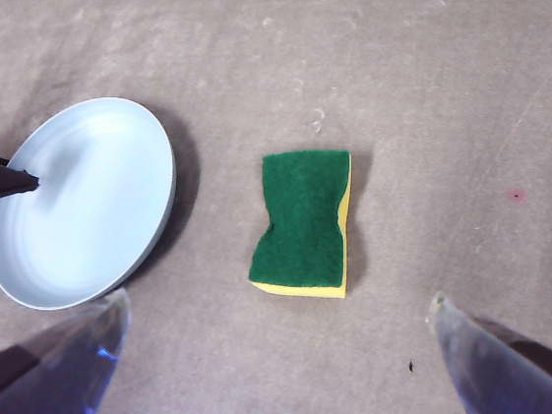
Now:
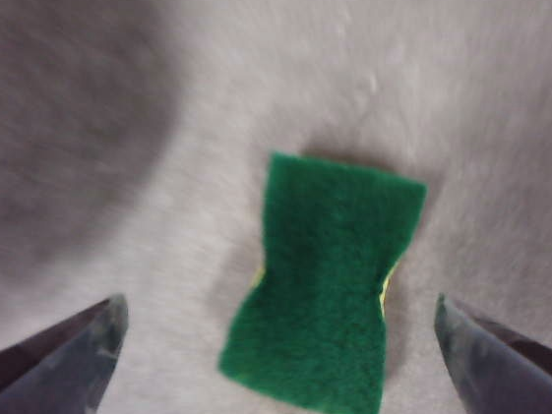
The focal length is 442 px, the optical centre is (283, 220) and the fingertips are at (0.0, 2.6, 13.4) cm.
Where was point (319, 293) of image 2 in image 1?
[298, 221]
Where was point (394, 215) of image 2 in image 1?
[333, 171]
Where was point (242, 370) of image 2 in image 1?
[261, 273]
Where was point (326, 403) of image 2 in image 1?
[310, 278]
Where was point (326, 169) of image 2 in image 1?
[291, 155]
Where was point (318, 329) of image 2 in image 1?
[300, 241]
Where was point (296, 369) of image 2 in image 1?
[291, 264]
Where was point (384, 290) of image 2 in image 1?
[339, 218]
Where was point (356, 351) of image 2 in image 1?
[323, 248]
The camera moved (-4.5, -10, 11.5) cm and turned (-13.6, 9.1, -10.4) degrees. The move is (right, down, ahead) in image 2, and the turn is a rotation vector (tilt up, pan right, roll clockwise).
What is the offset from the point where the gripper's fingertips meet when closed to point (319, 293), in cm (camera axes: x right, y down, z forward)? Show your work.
In image 1: (298, 221)
Lens distortion: small
Corrected for the turn = (298, 221) rotated by (13.6, -9.1, 10.4) degrees = (236, 110)
Shift in y = 110 - 293 = -183 px
Pixels from centre = 110 - 220 = -110 px
Depth = (focal length * move down - pixels from centre * move ahead) / shift = (442 * (-10) - (-110) * 11.5) / (-183) = (-4420 - (-1265)) / (-183) = -3155 / (-183) = 17.2 cm
Right of the camera = (x - centre x) * depth / focal length = (319 - 283) * 17.2 / 442 = 1.4 cm
Down from the camera = (y - centre y) * depth / focal length = (293 - 220) * 17.2 / 442 = 2.8 cm
Offset = (right, down, depth) - fingertips = (1.4, 2.8, 17.2) - (0.0, 2.6, 13.4) = (1.4, 0.2, 3.8) cm
Between the fingers? no
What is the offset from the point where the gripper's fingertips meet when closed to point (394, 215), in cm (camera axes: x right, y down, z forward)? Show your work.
In image 1: (333, 171)
Lens distortion: small
Corrected for the turn = (333, 171) rotated by (13.6, -9.1, 10.4) degrees = (282, 65)
Shift in y = 65 - 215 = -150 px
Pixels from centre = 65 - 220 = -155 px
Depth = (focal length * move down - pixels from centre * move ahead) / shift = (442 * (-10) - (-155) * 11.5) / (-150) = (-4420 - (-1782.5)) / (-150) = -2637.5 / (-150) = 17.6 cm
Right of the camera = (x - centre x) * depth / focal length = (394 - 283) * 17.6 / 442 = 4.4 cm
Down from the camera = (y - centre y) * depth / focal length = (215 - 220) * 17.6 / 442 = -0.2 cm
Offset = (right, down, depth) - fingertips = (4.4, -0.2, 17.6) - (0.0, 2.6, 13.4) = (4.4, -2.8, 4.2) cm
Between the fingers? no
